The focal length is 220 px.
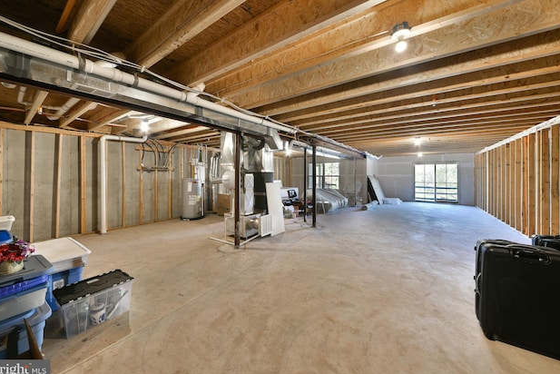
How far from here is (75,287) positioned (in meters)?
1.76

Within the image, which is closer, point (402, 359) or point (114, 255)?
point (402, 359)

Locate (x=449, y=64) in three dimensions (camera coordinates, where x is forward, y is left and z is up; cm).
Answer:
(213, -163, 118)

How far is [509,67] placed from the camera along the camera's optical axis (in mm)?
2228

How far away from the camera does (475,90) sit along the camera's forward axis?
8.93 feet

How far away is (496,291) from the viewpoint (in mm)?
1623

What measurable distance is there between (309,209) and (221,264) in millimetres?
4564

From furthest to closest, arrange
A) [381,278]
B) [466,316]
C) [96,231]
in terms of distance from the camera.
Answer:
[96,231] → [381,278] → [466,316]

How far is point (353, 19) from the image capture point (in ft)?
5.55

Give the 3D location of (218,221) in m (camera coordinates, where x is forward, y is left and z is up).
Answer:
(6.01, 1.70, -0.93)

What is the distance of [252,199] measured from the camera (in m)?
4.26

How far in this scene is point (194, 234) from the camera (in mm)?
4553

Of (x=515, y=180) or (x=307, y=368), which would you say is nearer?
(x=307, y=368)

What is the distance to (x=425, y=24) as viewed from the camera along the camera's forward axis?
1.46m

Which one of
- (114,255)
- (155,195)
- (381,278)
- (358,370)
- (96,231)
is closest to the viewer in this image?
(358,370)

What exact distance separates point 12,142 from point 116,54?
3.71 metres

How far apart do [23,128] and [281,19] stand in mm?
5052

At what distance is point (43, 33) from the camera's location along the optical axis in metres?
1.37

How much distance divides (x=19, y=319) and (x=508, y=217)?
8.29m

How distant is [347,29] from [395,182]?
10.4 metres

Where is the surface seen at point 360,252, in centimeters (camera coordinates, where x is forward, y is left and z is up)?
(350, -128, -104)

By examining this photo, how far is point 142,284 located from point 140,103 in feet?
6.34
